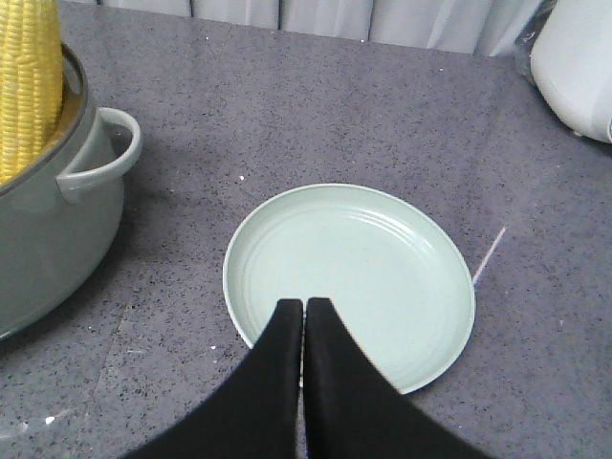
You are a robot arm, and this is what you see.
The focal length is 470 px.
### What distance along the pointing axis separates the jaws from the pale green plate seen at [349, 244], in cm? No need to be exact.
The along-axis distance from the fingertips to the pale green plate seen at [349, 244] works out to 28 cm.

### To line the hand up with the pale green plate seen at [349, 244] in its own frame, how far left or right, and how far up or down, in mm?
The in-plane displacement from the gripper axis to the pale green plate seen at [349, 244] amounts to 41 mm to the right and 106 mm down.

